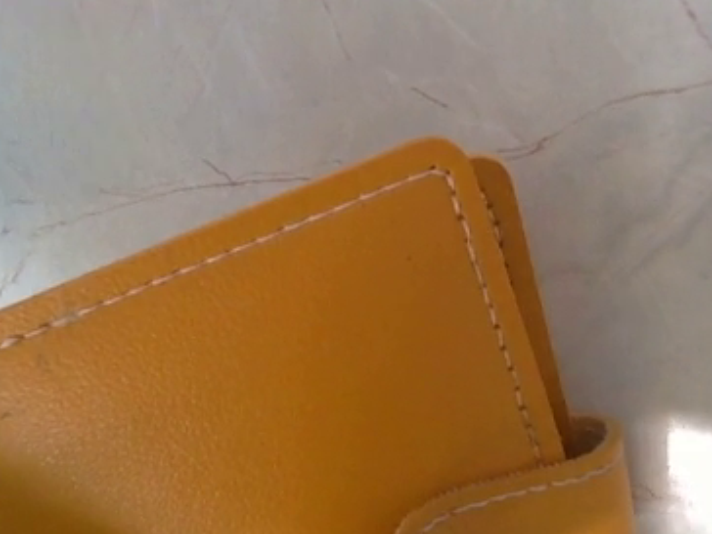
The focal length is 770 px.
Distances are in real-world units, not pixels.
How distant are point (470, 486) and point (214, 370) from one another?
3.5cm

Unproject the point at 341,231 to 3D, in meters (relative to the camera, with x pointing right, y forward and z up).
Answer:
(-0.002, 0.090, 0.004)

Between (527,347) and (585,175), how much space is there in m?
0.03

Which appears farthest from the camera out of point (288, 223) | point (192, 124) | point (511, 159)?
point (192, 124)

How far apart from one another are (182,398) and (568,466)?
4.9 cm

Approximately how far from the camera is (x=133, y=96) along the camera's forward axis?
15.3cm

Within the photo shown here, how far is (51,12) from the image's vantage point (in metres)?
0.16

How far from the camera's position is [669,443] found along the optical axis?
108 mm

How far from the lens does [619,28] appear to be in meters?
0.10

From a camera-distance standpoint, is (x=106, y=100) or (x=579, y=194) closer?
(x=579, y=194)

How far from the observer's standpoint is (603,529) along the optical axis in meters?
0.10

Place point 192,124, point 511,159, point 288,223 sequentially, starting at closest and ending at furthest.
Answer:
point 288,223, point 511,159, point 192,124

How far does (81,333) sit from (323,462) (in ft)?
0.11

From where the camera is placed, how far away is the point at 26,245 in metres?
0.19

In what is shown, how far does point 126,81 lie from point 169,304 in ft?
0.25

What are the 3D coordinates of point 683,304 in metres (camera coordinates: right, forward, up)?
(0.045, 0.103, -0.005)

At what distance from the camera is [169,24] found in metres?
0.14

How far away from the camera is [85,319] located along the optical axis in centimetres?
9.1

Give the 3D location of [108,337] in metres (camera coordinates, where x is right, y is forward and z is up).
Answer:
(-0.029, 0.091, -0.008)

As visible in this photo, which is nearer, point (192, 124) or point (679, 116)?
point (679, 116)

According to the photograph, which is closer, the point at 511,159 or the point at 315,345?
the point at 315,345

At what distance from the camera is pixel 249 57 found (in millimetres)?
135
